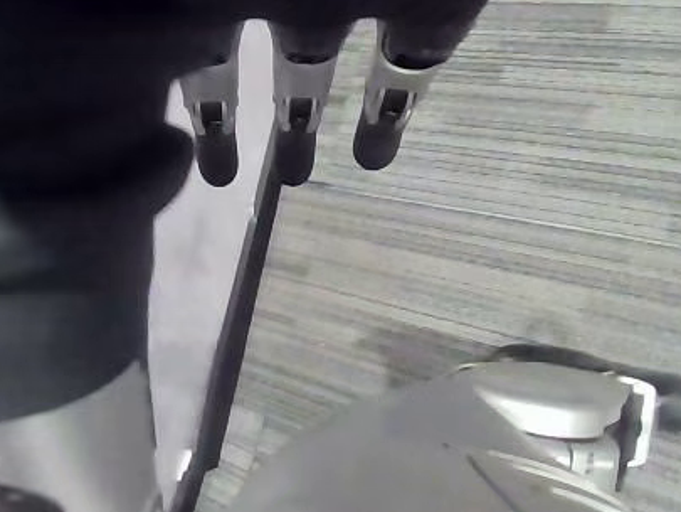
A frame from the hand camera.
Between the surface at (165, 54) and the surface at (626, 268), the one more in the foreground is the surface at (165, 54).
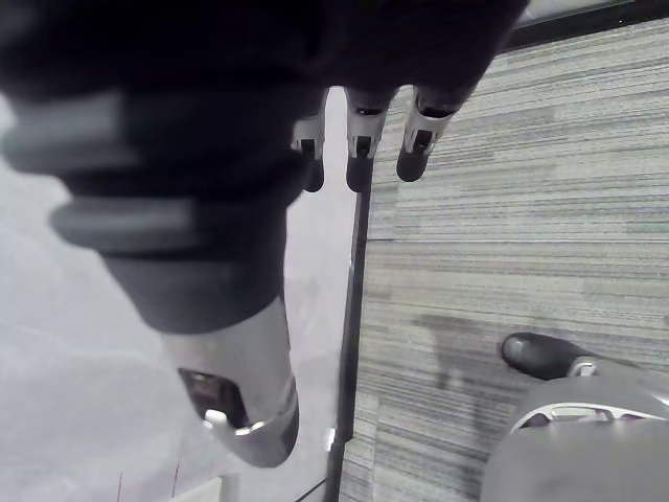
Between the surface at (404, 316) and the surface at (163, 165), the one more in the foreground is the surface at (163, 165).
